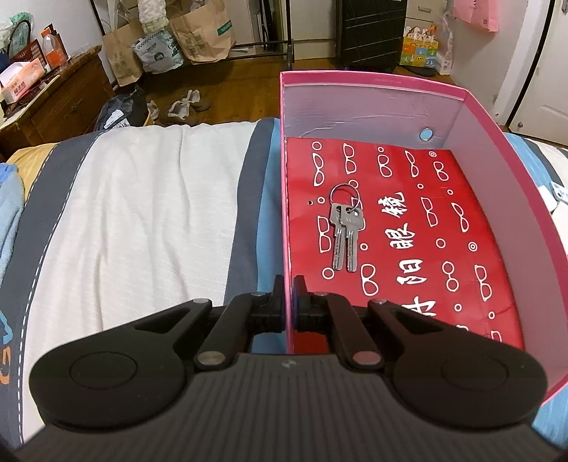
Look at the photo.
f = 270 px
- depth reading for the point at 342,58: 119.6cm
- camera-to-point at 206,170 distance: 31.1cm
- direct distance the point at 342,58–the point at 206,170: 124.6cm
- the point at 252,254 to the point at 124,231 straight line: 16.0cm
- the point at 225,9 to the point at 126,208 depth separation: 80.5cm
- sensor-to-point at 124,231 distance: 26.8cm
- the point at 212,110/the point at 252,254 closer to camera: The point at 252,254
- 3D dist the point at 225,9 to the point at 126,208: 140.4cm
